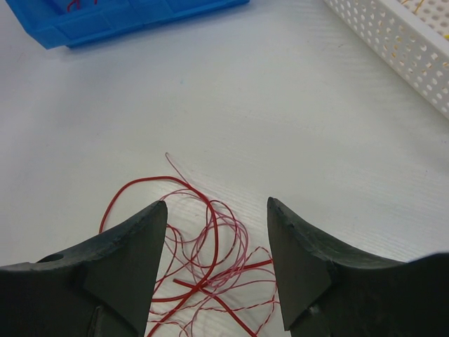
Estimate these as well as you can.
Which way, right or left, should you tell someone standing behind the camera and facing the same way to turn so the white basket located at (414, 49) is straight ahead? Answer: right
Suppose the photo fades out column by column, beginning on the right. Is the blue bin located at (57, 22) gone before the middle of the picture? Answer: no
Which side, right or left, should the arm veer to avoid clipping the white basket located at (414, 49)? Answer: left
